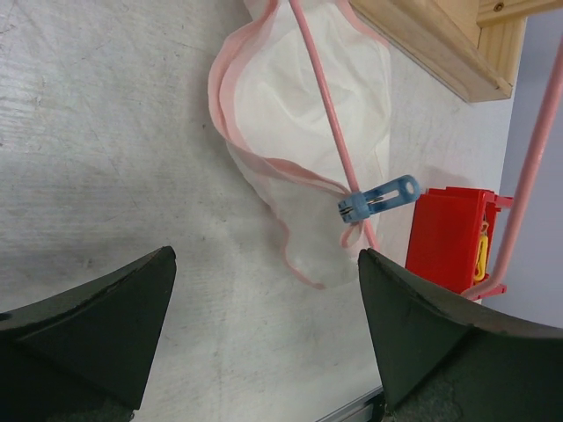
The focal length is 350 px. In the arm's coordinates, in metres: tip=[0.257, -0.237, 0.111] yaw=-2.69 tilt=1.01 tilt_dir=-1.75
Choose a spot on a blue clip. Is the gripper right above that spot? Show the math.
Blue clip: pixel (361, 206)
Going straight down, the gripper lands at: (172, 227)
Gap right in the image ≈ 0.040 m
Gap up in the image ≈ 0.020 m
Image right, in the arm's axes = (cos(yaw), sin(yaw)) = (cos(-2.69), sin(-2.69)) = (-0.900, -0.436)
Image up, in the arm's axes = (-sin(yaw), cos(yaw)) = (0.436, -0.900)
Move = gap right × image right + gap up × image up = 0.040 × (-0.900, -0.436) + 0.020 × (0.436, -0.900) = (-0.027, -0.035) m
Target = tip + move = (0.257, -0.237) + (-0.027, -0.035) = (0.230, -0.272) m
Distance to move = √((-0.027)² + (-0.035)²) = 0.044 m
Lined up (within 0.02 m)? 0.044 ≥ 0.02, so no
